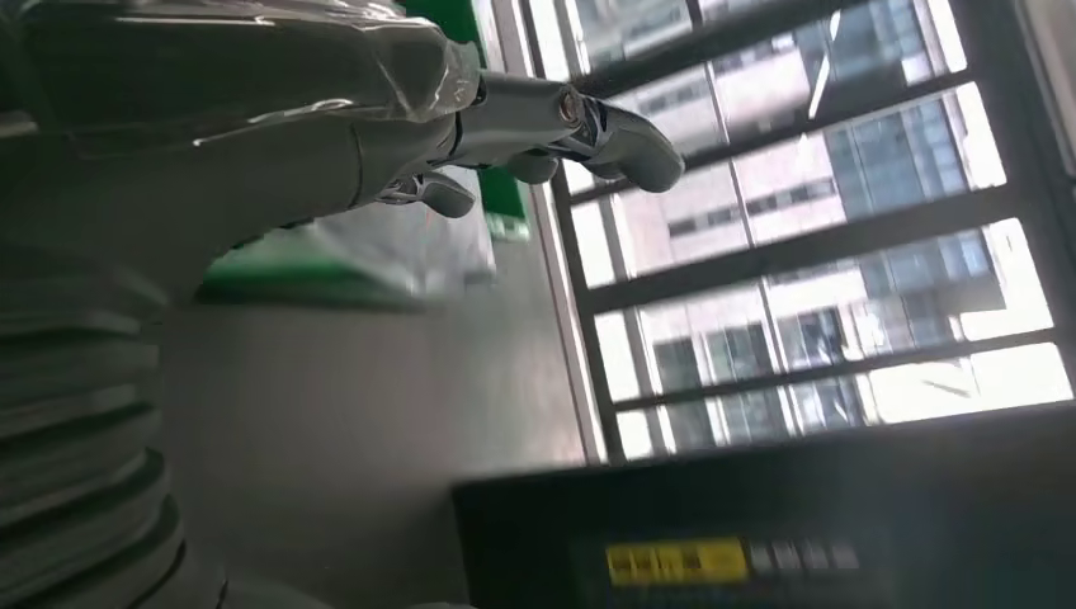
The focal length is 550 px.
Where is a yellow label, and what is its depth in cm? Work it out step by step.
Position in the image: (701, 561)
Edges: (608, 566), (745, 559)
Span in the image = sqrt((745 - 608)**2 + (566 - 559)**2) = 137 px
True span ~ 9.3 cm
Distance = focal length * true span / span in the image = 550 * 9.3 / 137 = 37.3 cm
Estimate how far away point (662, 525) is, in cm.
37.6
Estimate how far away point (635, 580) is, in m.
0.380
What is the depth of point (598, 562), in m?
0.391
